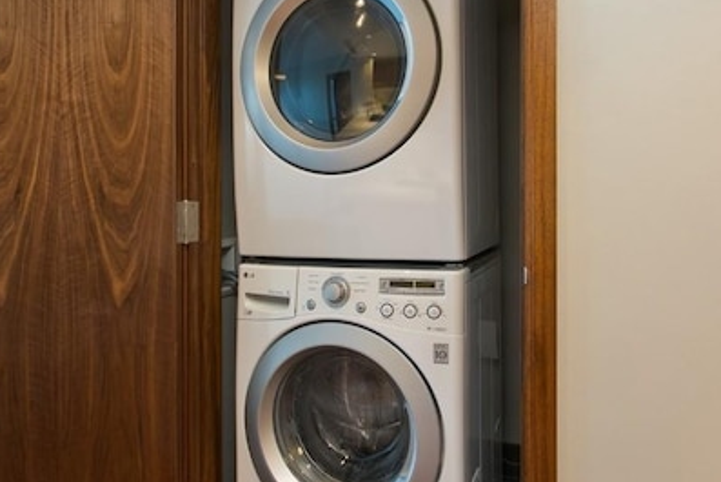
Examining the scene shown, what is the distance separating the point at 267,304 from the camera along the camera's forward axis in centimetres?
140

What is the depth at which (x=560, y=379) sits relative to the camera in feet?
3.40

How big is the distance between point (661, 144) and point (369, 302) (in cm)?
73

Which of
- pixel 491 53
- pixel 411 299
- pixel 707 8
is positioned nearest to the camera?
pixel 707 8

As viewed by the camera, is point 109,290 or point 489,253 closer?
point 109,290

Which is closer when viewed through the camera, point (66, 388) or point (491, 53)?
point (66, 388)

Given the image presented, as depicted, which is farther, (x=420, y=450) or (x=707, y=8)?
(x=420, y=450)

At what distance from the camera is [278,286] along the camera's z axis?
1.38 metres

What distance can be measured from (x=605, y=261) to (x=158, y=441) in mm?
1159

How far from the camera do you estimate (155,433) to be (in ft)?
4.48

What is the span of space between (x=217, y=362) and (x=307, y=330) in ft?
1.14

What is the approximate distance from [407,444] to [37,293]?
39.9 inches

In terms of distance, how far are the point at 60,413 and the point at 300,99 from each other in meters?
1.01

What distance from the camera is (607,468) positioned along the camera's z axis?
3.34 feet

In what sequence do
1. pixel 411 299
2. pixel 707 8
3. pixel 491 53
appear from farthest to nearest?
pixel 491 53
pixel 411 299
pixel 707 8

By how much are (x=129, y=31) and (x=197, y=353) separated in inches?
33.5

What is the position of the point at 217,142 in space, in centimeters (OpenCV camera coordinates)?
(-41, -29, 147)

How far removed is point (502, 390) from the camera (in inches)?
78.2

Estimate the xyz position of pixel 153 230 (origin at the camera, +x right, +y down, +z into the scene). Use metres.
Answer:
(-0.52, -0.03, 1.32)

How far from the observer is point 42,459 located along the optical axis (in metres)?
1.38

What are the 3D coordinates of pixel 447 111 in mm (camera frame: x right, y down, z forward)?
(212, -312, 1196)

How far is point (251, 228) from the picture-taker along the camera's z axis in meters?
1.42

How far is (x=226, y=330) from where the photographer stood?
163 centimetres
